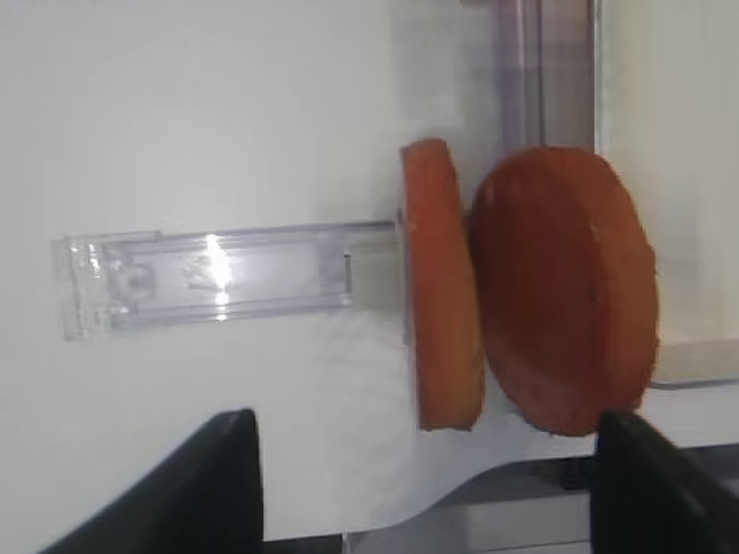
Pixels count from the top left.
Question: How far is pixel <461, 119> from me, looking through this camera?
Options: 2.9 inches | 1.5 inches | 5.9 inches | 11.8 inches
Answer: 11.8 inches

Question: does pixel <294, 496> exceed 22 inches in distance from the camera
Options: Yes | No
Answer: No

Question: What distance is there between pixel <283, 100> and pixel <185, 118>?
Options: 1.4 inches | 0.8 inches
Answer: 1.4 inches

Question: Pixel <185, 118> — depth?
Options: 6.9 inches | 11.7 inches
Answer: 11.7 inches

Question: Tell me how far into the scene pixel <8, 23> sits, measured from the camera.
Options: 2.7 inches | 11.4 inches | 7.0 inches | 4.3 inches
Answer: 11.4 inches

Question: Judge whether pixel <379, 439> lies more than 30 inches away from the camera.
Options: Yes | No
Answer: No

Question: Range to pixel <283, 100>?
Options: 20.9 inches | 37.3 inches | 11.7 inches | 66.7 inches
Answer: 11.7 inches

